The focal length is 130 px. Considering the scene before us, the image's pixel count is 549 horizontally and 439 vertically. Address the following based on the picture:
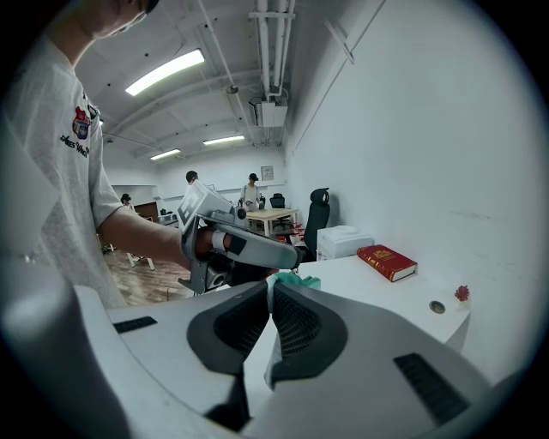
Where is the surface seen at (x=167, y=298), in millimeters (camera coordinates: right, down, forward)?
(-1361, 1063, 1257)

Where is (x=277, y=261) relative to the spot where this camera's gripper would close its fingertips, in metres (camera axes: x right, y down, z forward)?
(0.012, -0.009, 0.021)

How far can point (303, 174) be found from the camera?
2439 mm

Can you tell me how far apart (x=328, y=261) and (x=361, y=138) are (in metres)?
0.848

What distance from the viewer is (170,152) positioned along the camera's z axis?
357.2 centimetres

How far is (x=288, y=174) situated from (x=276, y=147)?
1.459 m

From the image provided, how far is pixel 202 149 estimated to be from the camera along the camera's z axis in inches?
177.36

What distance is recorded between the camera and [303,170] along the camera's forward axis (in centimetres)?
238.4

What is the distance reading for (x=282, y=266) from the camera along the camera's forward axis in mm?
127

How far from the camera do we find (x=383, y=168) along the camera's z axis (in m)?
0.584

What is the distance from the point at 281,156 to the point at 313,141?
3.343m

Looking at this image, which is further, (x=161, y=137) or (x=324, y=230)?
(x=161, y=137)

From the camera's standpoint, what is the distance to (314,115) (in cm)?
145.0

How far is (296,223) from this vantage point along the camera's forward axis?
3.038 meters

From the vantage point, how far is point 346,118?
81.7cm

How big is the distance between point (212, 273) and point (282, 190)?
4.927 meters

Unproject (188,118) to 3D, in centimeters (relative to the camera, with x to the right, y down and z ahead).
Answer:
(-227.9, -269.5, 266.3)

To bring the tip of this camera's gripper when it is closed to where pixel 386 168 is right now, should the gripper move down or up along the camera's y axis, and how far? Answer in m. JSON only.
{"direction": "up", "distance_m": 0.325}

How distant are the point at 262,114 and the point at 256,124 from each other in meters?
0.520

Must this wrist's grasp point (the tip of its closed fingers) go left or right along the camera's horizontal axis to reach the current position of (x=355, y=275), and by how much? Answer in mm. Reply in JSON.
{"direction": "right", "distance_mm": 386}

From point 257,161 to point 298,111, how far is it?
2.828 m

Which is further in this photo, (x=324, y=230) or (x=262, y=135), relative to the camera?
(x=262, y=135)

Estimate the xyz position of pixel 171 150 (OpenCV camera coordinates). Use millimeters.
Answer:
(-3447, -2317, 3533)

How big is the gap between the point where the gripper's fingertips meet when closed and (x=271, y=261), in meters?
0.025

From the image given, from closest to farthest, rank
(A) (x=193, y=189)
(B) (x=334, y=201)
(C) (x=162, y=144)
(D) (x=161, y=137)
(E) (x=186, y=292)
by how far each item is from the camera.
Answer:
(A) (x=193, y=189), (B) (x=334, y=201), (E) (x=186, y=292), (D) (x=161, y=137), (C) (x=162, y=144)

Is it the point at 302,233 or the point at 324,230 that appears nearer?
the point at 324,230

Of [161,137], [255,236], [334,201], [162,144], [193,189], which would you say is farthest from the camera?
[162,144]
